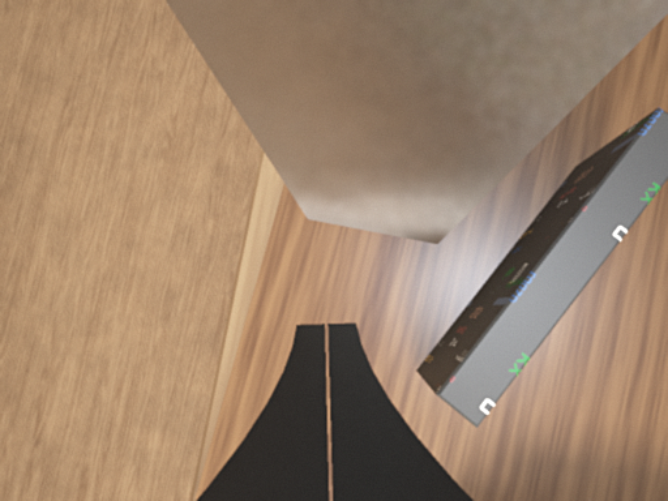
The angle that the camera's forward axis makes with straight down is 8°.
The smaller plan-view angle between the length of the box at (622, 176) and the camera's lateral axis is 51°.
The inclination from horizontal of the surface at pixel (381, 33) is 90°.
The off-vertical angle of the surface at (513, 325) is 90°.
